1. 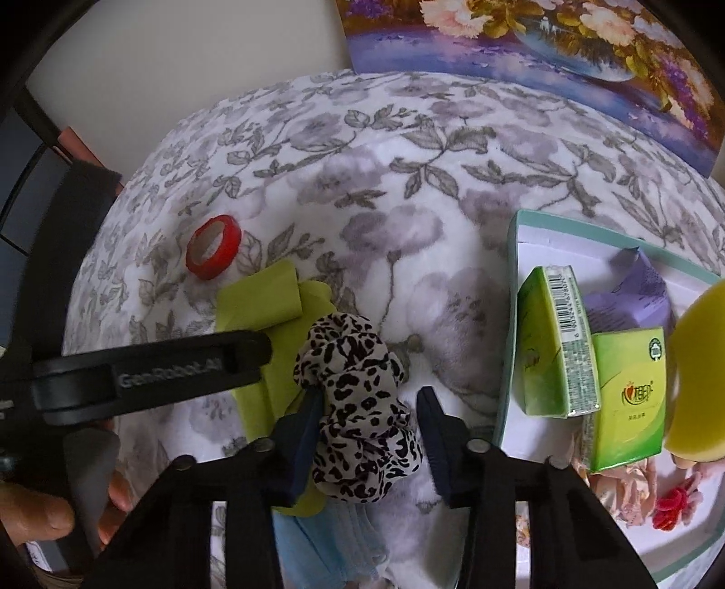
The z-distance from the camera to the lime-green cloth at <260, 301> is 17.7 cm.
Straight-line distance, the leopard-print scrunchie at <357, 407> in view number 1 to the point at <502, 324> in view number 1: 9.6 cm.
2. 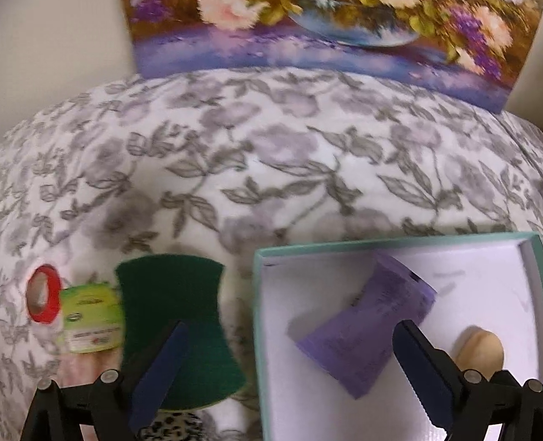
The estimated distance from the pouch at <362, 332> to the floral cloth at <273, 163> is 16.4 cm.
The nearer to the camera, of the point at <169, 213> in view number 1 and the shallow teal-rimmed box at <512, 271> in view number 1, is the shallow teal-rimmed box at <512, 271> in view number 1.
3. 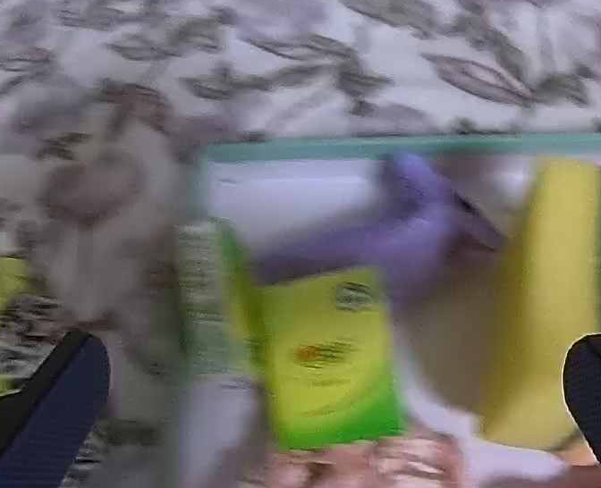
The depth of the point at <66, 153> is 30.8 cm.
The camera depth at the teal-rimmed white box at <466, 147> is 24.6 cm.
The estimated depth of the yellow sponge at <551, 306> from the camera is 15.8 cm.
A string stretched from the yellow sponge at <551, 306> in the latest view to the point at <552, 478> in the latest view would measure 9.9 cm.
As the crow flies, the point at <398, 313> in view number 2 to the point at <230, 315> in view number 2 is 11.8 cm.
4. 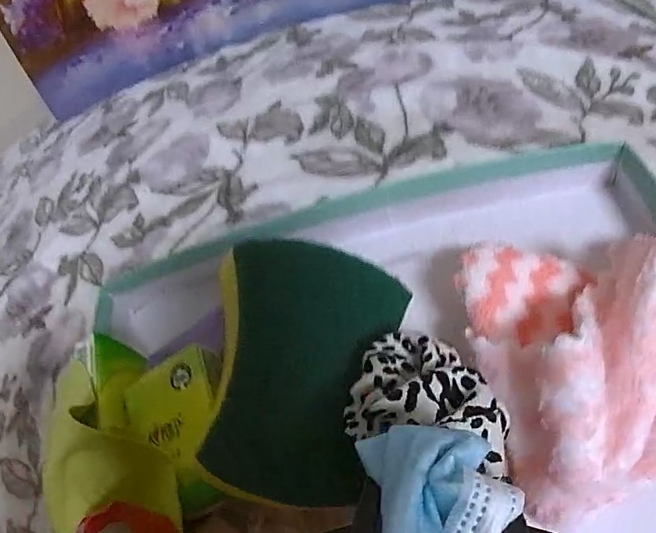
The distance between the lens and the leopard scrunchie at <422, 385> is 13.6 cm.
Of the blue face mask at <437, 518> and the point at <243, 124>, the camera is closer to the blue face mask at <437, 518>.
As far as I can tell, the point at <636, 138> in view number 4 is 23.7 cm from the camera.
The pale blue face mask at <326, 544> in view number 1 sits 10.8 cm from the camera.
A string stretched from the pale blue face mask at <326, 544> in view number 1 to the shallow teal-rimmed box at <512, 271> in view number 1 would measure 17.5 cm.
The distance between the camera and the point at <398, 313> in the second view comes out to 14.2 cm.
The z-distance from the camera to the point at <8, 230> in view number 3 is 29.4 cm.
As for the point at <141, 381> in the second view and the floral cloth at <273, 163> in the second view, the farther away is the floral cloth at <273, 163> in the second view.
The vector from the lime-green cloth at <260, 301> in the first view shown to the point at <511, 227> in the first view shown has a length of 16.4 cm.
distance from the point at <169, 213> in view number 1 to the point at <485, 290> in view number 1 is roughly 36.2 cm
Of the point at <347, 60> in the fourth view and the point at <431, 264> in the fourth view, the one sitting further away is the point at <347, 60> in the fourth view.
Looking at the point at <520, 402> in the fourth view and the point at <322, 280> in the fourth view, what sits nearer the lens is the point at <520, 402> in the fourth view.
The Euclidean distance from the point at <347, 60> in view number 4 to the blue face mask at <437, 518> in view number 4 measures 33.6 cm.
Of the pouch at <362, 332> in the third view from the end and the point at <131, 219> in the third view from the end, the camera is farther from the point at <131, 219> in the third view from the end.
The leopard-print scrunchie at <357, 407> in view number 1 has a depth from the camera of 11.0 cm.
